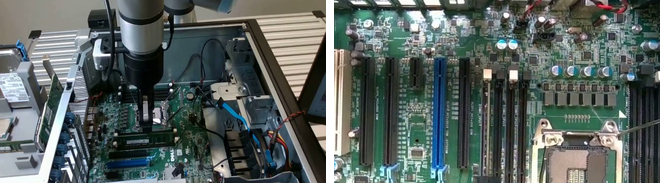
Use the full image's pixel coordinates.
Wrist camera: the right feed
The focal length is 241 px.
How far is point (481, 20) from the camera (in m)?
0.20
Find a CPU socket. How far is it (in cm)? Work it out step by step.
Position in the image: (577, 174)
Opposite edges: (531, 171), (621, 172)
Size in pixels = sqrt((621 - 531)^2 + (172 - 171)^2) = 90 px
Actual size: about 7.6 cm
Depth = focal length * actual size / size in pixels = 241 * 7.6 / 90 = 20.4 cm
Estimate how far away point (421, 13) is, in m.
0.21
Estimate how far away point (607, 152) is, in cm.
19.9
